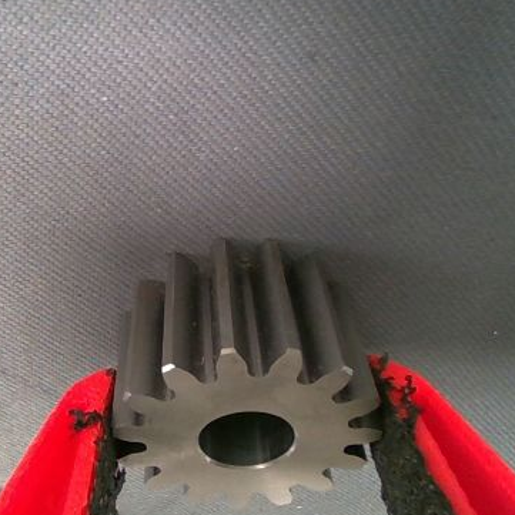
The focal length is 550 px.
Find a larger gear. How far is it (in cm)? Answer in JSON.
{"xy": [247, 393], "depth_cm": 7.7}
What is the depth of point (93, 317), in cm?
10.5
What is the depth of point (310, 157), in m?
0.085
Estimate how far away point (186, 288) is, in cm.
8.8
